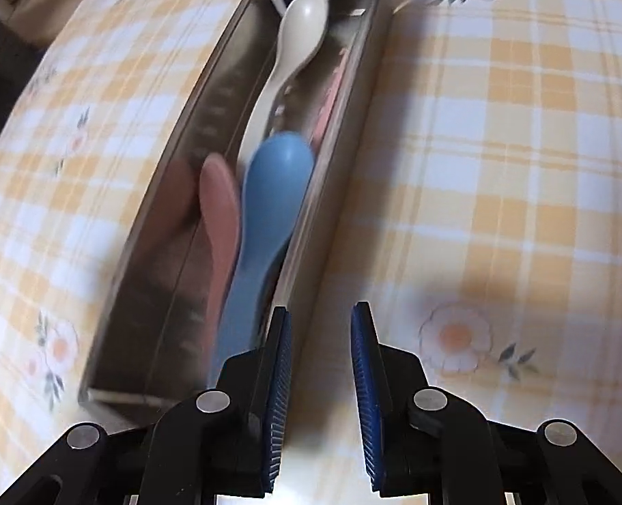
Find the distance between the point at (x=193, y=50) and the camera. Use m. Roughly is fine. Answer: 0.30 m
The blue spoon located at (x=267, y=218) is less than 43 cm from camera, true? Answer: Yes
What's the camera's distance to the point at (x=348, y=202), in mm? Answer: 207 mm
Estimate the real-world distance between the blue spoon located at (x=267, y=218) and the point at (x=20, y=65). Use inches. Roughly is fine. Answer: 28 in
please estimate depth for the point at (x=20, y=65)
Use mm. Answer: 576 mm
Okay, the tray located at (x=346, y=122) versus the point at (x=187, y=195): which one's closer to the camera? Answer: The tray located at (x=346, y=122)
